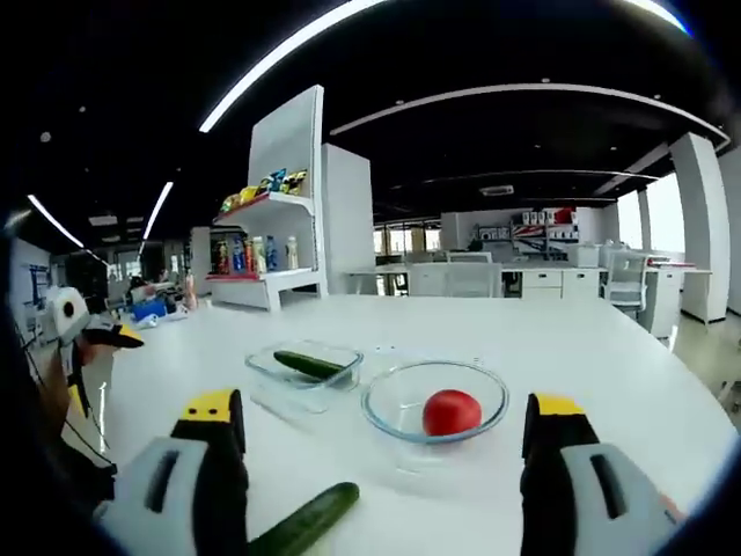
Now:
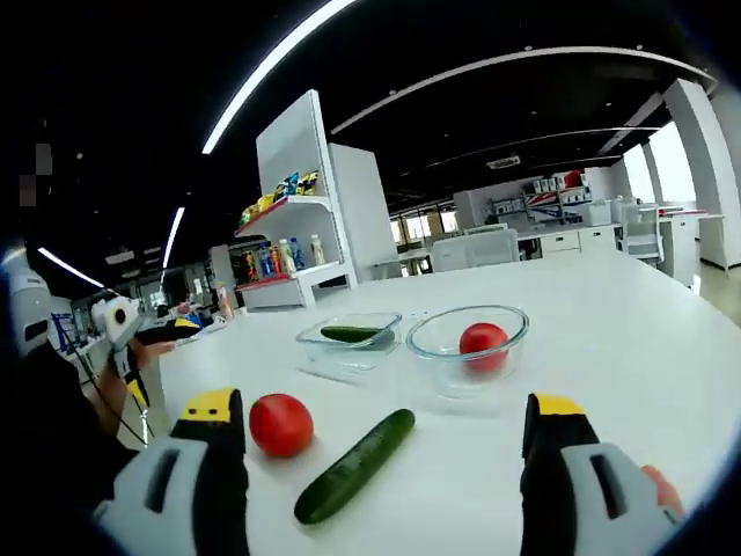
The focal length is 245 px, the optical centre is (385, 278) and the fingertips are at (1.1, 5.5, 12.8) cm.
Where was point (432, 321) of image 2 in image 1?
[395, 374]
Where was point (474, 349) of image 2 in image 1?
[438, 428]
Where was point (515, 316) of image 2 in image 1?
[493, 386]
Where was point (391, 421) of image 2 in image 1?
[333, 496]
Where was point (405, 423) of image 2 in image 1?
[348, 498]
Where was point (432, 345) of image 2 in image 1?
[392, 403]
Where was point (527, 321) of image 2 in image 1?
[507, 397]
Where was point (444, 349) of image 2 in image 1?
[404, 406]
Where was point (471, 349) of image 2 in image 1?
[436, 426]
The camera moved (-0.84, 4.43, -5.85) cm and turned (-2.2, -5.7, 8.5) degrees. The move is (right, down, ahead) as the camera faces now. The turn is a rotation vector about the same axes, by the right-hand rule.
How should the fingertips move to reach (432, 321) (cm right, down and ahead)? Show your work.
In image 1: (395, 374)
Lens distortion: too large to triangulate
Depth by eye ≈ 37.4 cm
Right of the camera ≈ 7.3 cm
Down from the camera ≈ 6.7 cm
Offset = (right, down, depth) − fingertips = (7.3, 6.7, 37.4) − (1.1, 5.5, 12.8) = (6.2, 1.2, 24.6) cm
Is that point where the fingertips would close? no
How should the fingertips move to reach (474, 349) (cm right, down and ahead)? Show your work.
In image 1: (438, 428)
Lens distortion: too large to triangulate
Depth by eye ≈ 28.2 cm
Right of the camera ≈ 11.0 cm
Down from the camera ≈ 8.8 cm
Offset = (right, down, depth) − fingertips = (11.0, 8.8, 28.2) − (1.1, 5.5, 12.8) = (9.9, 3.3, 15.4) cm
Is that point where the fingertips would close? no
